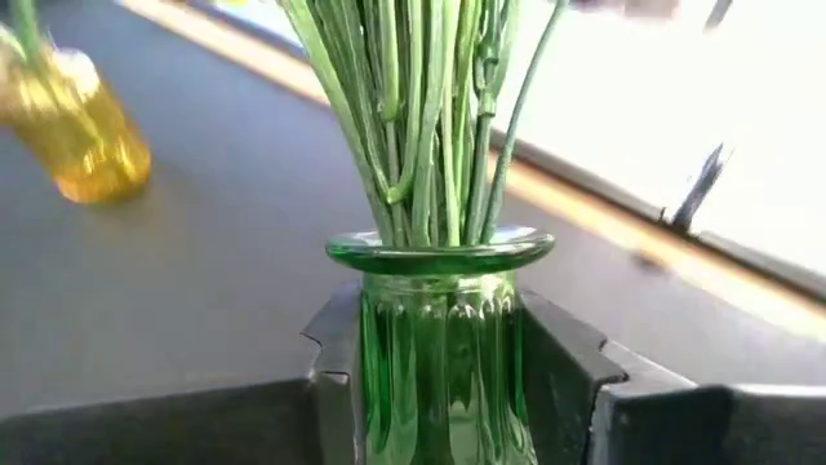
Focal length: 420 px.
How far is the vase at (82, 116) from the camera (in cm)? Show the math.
Actual size ≈ 6.2 cm
Edges: (32, 153), (114, 94)
Apparent size = √((114 − 32)² + (153 − 94)²) = 101 px
Distance = focal length × actual size ÷ apparent size = 420 × 6.2 ÷ 101 = 25.8 cm
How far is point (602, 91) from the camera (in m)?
0.403
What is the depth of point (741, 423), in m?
0.037
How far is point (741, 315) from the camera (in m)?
0.270
